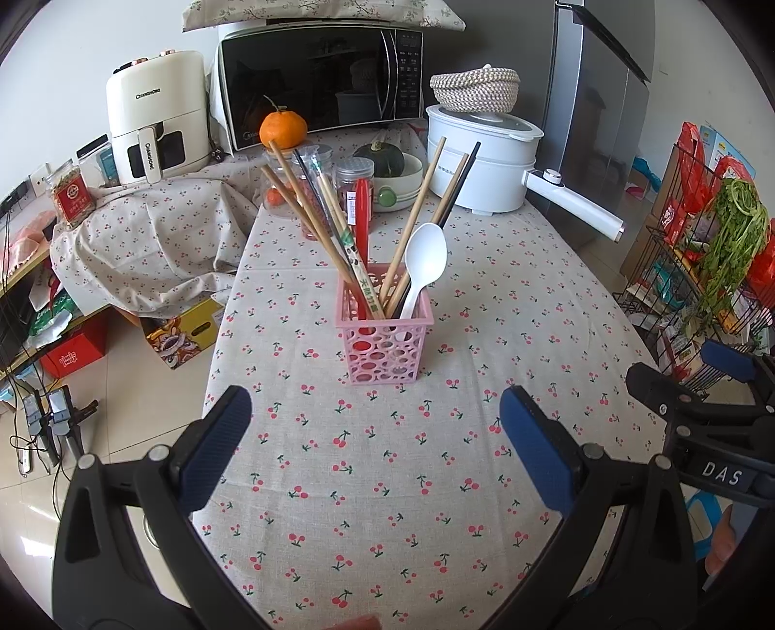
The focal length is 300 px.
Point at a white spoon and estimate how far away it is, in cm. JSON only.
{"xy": [426, 248], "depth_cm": 23.1}
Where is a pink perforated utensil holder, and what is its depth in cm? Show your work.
Location: (383, 351)
Edges: (339, 329), (424, 337)
Size in the image = √((424 - 339)² + (337 - 329)²) = 85 px
Actual size ≈ 7.0 cm
Depth = focal length × actual size / size in the image = 300 × 7.0 / 85 = 24.7 cm
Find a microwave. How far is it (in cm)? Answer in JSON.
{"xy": [340, 73], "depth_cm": 47.4}
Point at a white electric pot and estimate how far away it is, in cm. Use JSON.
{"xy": [502, 176], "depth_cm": 45.6}
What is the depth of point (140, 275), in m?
0.501
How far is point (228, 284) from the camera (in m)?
0.626
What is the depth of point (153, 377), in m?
0.614
